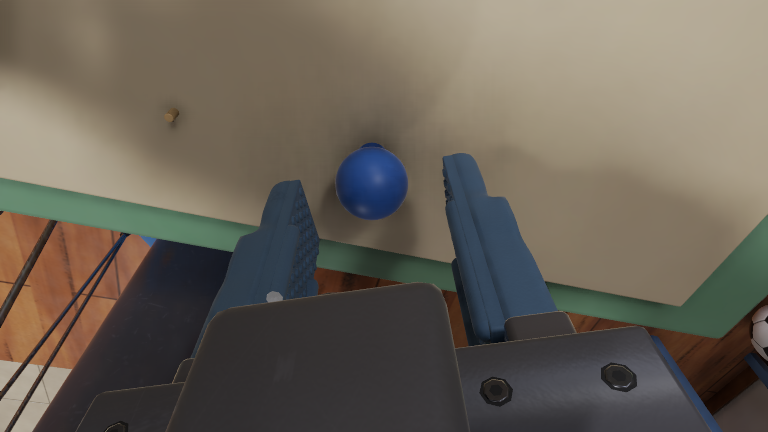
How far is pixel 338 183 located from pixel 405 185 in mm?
25

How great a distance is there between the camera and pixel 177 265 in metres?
0.68

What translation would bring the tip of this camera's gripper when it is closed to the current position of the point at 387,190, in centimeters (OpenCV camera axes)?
(0.4, -0.3, -0.3)

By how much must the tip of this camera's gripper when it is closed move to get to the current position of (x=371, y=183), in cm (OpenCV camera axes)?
(-0.2, -0.6, -0.4)

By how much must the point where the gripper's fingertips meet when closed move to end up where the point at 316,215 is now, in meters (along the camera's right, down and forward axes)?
(-0.029, 0.005, 0.045)

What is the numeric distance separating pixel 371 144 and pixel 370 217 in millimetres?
35

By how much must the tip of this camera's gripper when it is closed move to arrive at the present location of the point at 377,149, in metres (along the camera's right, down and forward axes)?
(0.000, -0.019, 0.003)

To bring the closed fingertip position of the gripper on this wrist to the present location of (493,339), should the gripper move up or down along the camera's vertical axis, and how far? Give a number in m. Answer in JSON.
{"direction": "down", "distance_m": 0.031}

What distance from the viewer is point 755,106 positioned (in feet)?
0.58

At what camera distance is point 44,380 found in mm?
1598

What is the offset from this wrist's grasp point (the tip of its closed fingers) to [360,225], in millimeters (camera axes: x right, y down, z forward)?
(-9, 10, 48)

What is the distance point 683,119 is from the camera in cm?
17.8

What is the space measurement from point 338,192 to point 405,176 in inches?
1.00

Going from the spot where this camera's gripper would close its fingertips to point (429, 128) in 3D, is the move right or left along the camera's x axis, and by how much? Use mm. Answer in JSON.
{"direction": "right", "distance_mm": 21}

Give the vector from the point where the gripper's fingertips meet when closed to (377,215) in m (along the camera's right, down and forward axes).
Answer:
(0.000, 0.005, 0.003)

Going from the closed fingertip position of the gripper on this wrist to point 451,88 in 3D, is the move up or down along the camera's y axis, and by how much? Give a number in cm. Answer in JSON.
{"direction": "up", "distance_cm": 4.4}

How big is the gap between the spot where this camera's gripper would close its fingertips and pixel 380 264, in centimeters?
8.1

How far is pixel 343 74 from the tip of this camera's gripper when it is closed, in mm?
50

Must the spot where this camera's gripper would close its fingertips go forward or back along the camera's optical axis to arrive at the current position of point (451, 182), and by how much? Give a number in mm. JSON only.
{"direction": "back", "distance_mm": 25}

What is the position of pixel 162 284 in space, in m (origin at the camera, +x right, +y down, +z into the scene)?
(-0.327, 0.101, 0.647)
